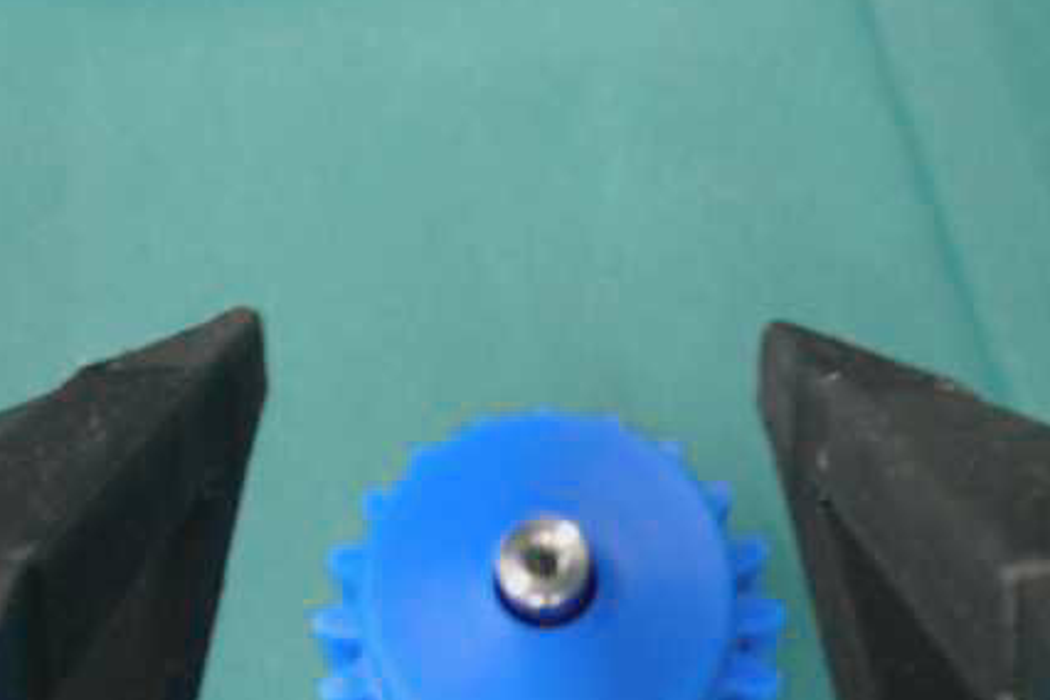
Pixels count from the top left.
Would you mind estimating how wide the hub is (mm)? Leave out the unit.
12

